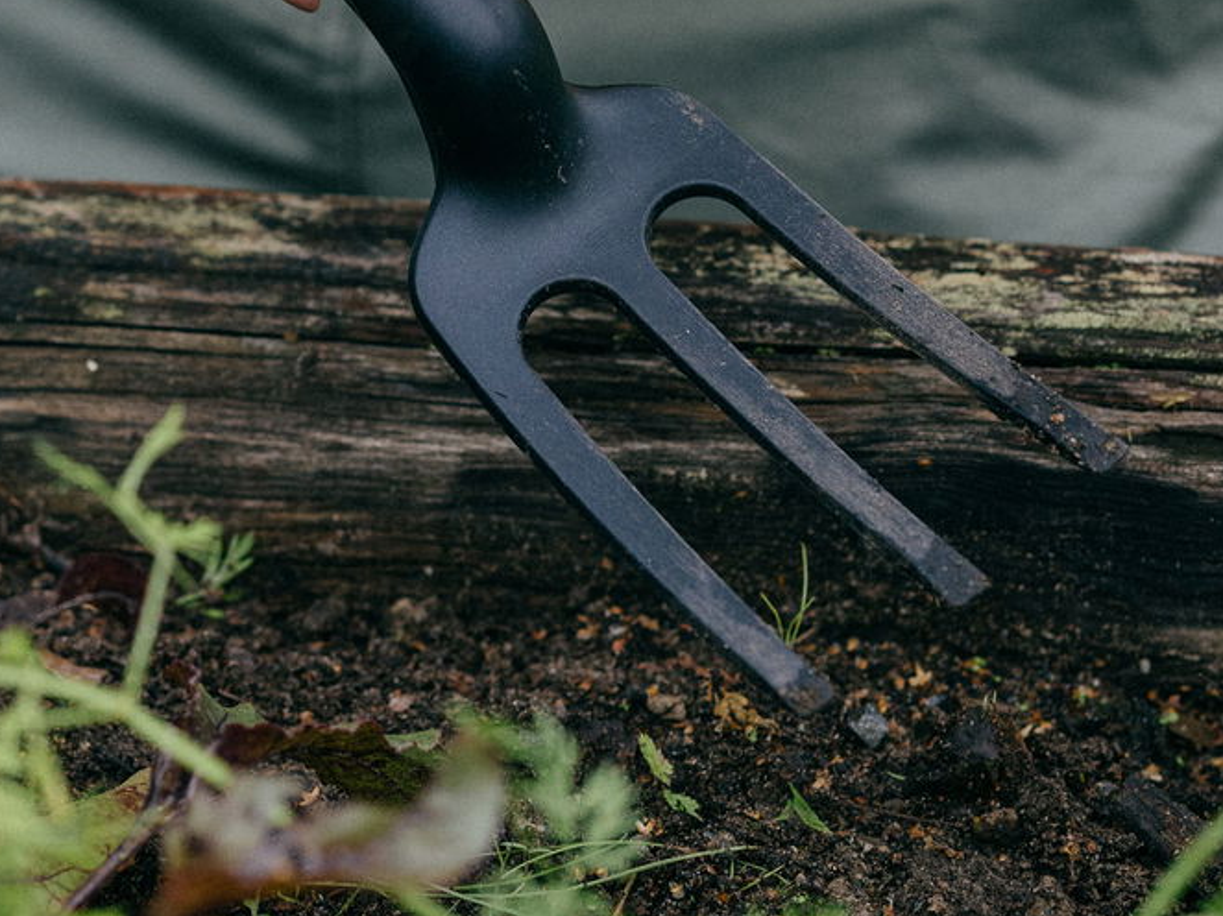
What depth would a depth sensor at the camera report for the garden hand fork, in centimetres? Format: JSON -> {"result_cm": 75}
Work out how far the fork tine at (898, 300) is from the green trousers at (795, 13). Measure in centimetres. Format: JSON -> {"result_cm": 21}
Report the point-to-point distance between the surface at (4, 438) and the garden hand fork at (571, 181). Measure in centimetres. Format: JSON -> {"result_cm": 13}
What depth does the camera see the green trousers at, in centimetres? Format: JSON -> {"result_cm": 93}
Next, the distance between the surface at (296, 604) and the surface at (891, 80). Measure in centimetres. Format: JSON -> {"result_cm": 23}
